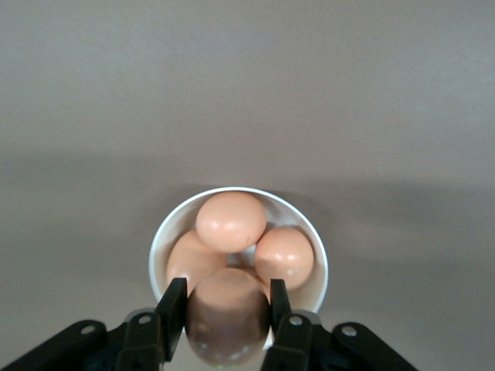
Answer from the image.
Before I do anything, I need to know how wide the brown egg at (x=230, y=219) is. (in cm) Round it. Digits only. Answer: 5
